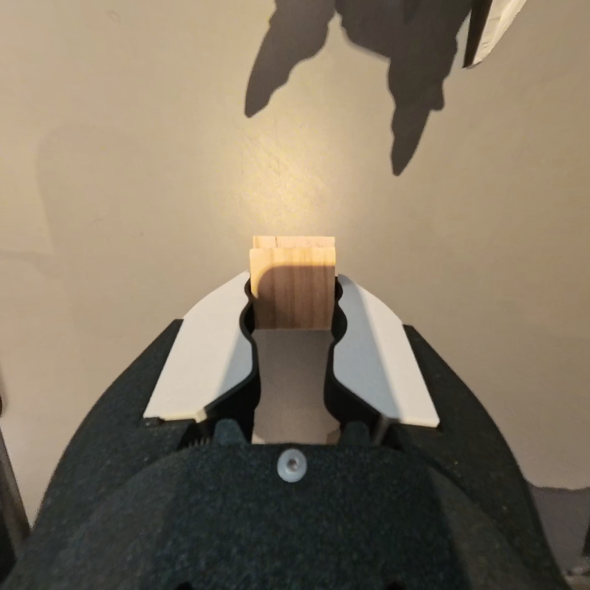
dist pixel (454, 316) to pixel (585, 49) (millimetres) = 205
farther-by pixel (534, 476) vs pixel (3, 114) (millimetres) = 61
estimated depth of pixel (265, 10) (millimetres) = 169
pixel (454, 316) depth (millimetres) = 211
